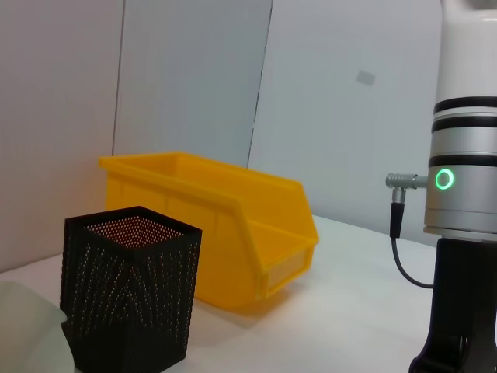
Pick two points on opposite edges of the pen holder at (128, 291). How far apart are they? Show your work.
Physical size ~ 9.8 cm
Opposite edges: (60, 286), (194, 295)
Size in the image = sqrt((194 - 60)**2 + (295 - 286)**2) = 134 px
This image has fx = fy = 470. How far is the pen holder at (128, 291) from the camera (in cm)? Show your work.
Distance = focal length * physical size / size in the image = 470 * 9.8 / 134 = 34.4 cm
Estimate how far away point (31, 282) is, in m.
0.482
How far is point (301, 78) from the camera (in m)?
0.909
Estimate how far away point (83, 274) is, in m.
0.334
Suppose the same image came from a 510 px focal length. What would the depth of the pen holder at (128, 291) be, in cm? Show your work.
Distance = focal length * physical size / size in the image = 510 * 9.8 / 134 = 37.3 cm
